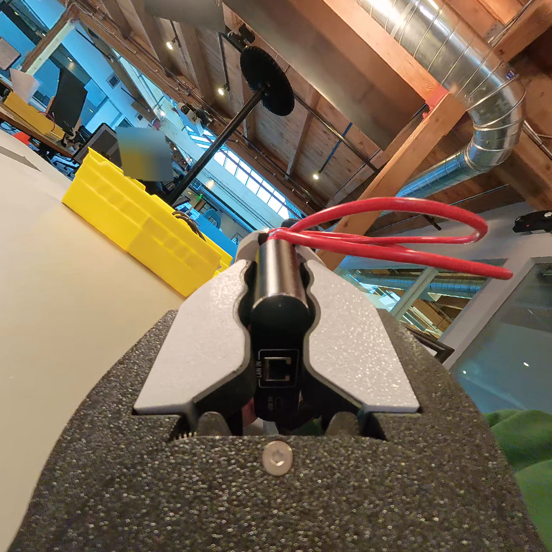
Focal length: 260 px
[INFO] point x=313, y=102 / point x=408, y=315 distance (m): 3.628
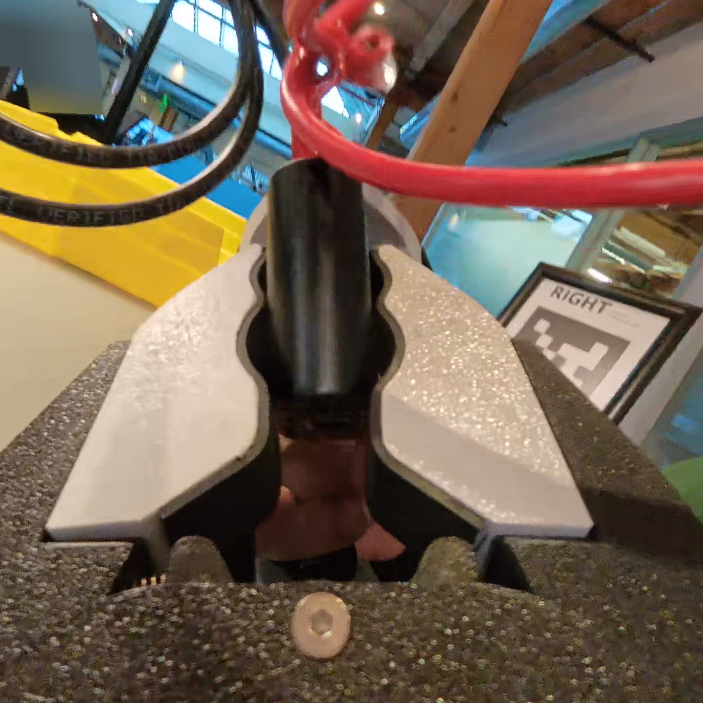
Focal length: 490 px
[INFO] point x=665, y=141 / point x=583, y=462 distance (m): 3.533
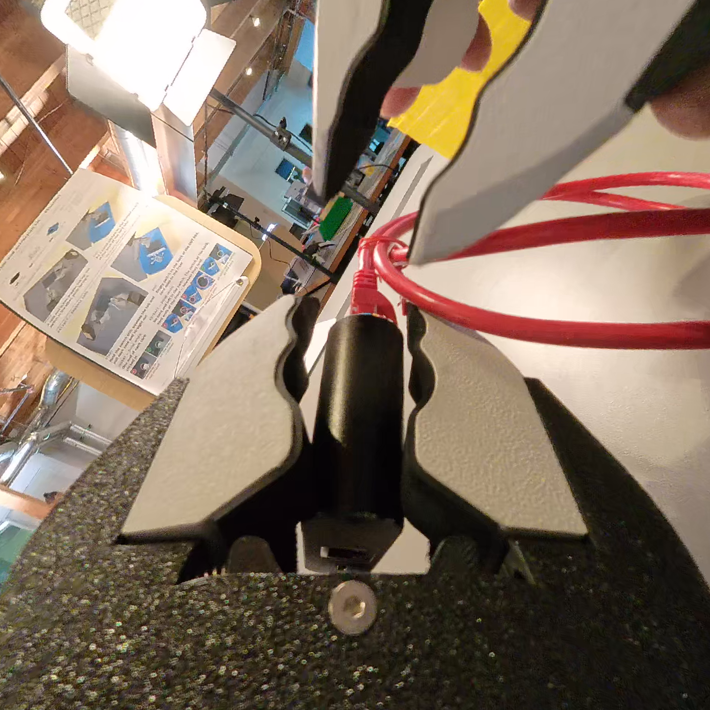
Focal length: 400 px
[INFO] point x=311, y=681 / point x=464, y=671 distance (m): 0.017
